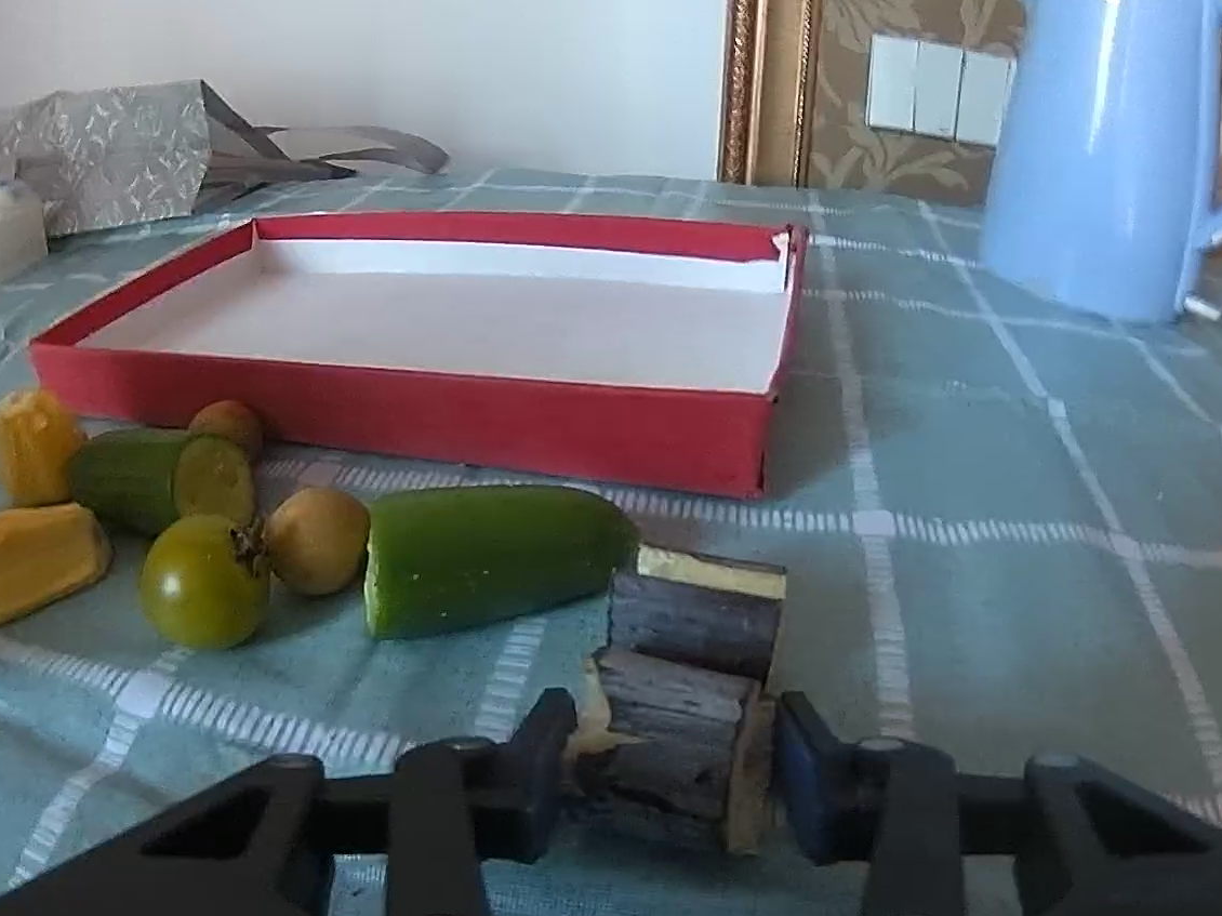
If you set the pale blue kettle next to the green fruit at (468,556) on a table, which would be smaller?
a) the green fruit
b) the pale blue kettle
Answer: a
Imagine the robot picked up the pale blue kettle and placed it at the green fruit at (468,556). Would it have moved the object closer to the camera or farther from the camera?
a) closer
b) farther
Answer: a
With respect to the picture, does the pale blue kettle head down or up to reach the tomato at (203,575)?
a) down
b) up
Answer: a
In this wrist-camera image, is the tomato at (203,575) farther from the camera than the red box at (528,342) or closer to it?
a) closer
b) farther
Answer: a
Can you tell me if the red box at (528,342) is right or left of the tomato at (203,575) in this shot?
a) right
b) left
Answer: a
